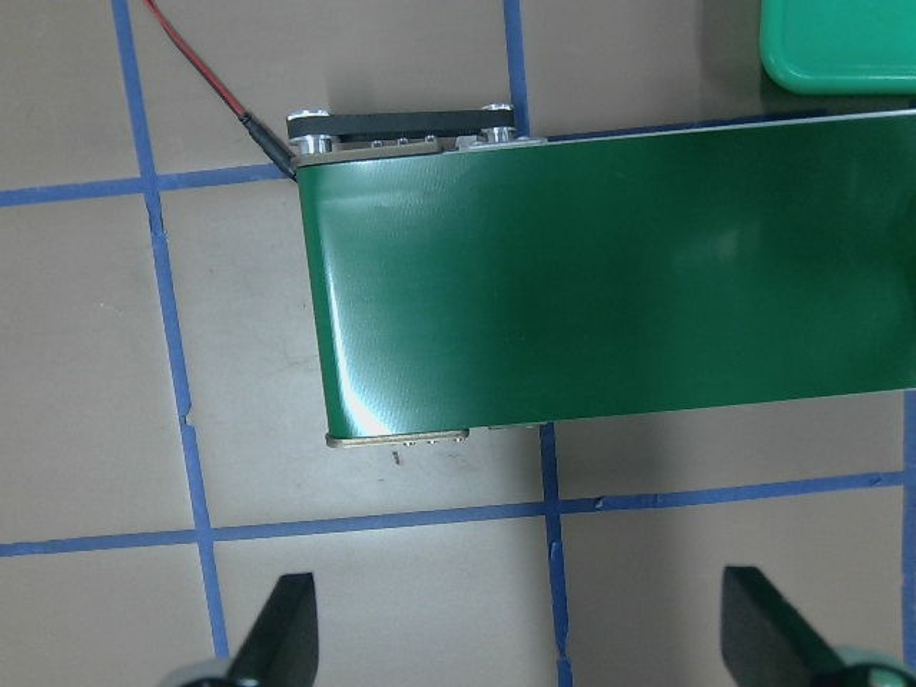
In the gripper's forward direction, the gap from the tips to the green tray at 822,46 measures 26.6cm.
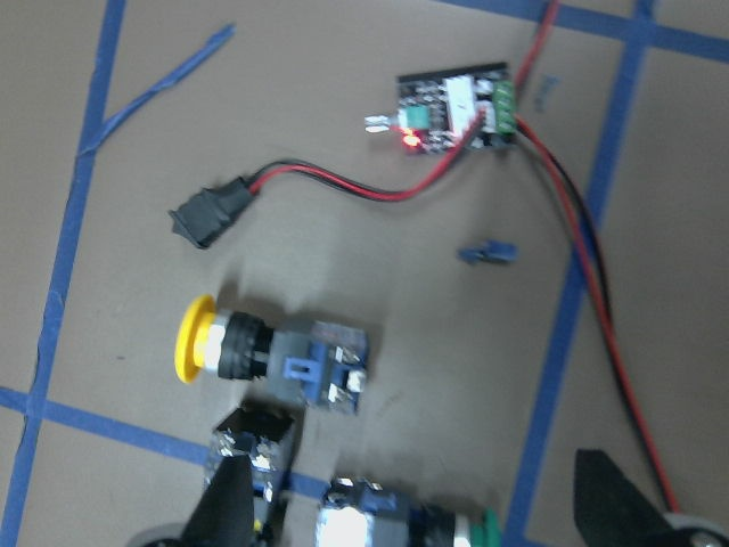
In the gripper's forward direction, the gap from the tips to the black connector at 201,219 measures 8.8cm.
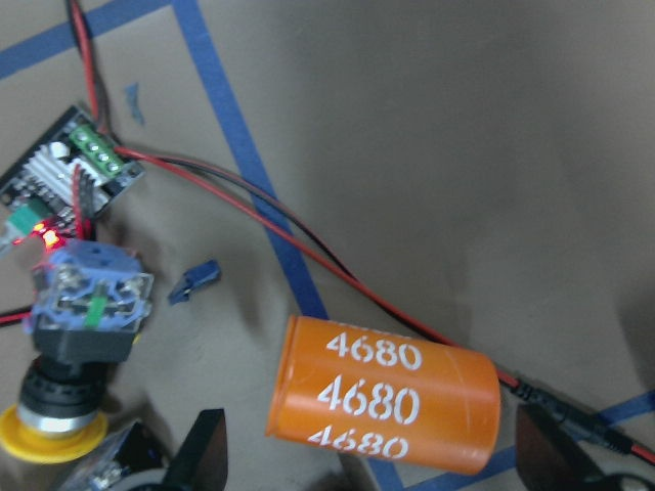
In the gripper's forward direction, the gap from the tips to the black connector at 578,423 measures 4.5cm.
